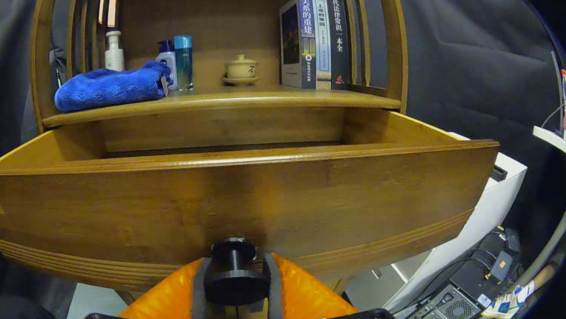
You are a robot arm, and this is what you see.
### distance camera the spot at x=219, y=64
A rough figure will do. Spell it out.
Twenty-three inches

### Camera distance of the spot at x=400, y=229? A rough figure will do. Spell it out.
Seven inches

### Quick one: the spot at x=335, y=202 or the spot at x=335, y=99, which is farther out from the camera?
The spot at x=335, y=99

### Is the spot at x=124, y=153 more in the foreground than the spot at x=182, y=208?
No

